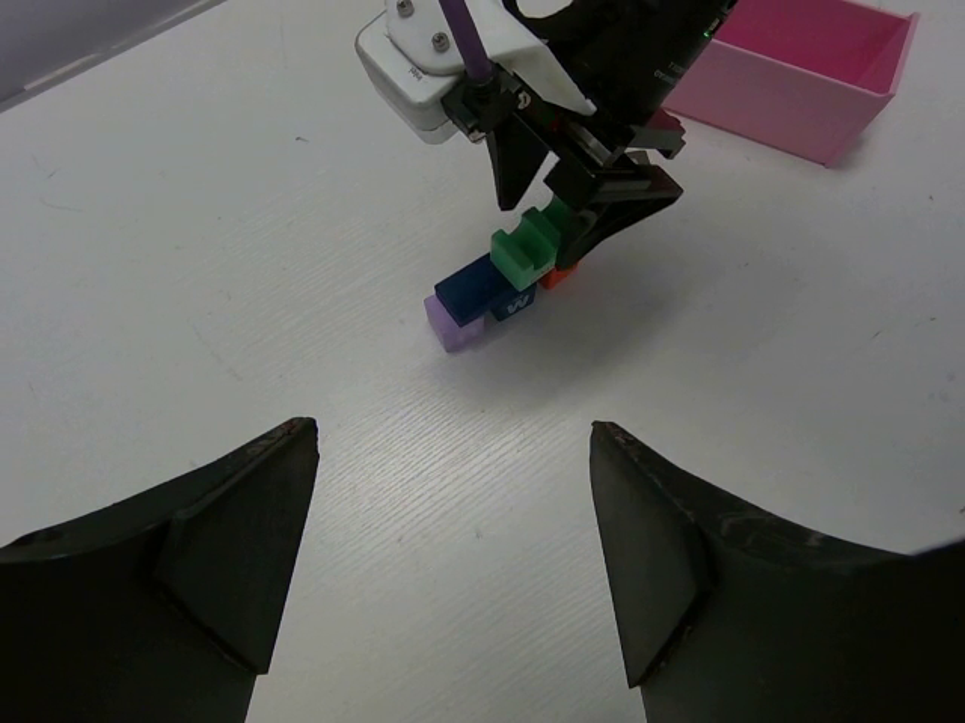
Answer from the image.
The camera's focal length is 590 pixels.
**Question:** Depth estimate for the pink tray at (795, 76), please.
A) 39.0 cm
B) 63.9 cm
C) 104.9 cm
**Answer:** A

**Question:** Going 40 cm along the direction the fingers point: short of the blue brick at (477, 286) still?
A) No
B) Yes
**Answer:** A

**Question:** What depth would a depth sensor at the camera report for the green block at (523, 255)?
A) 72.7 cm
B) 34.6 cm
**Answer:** B

